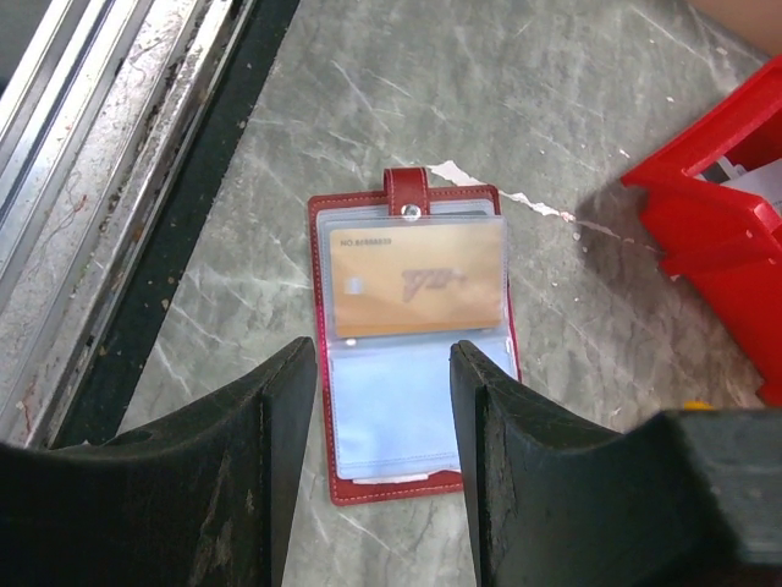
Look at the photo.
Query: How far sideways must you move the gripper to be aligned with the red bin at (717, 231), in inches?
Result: right by 5.8
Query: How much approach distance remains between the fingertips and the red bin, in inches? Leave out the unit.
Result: 3.0
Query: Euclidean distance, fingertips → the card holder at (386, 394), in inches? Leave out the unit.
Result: 3.9
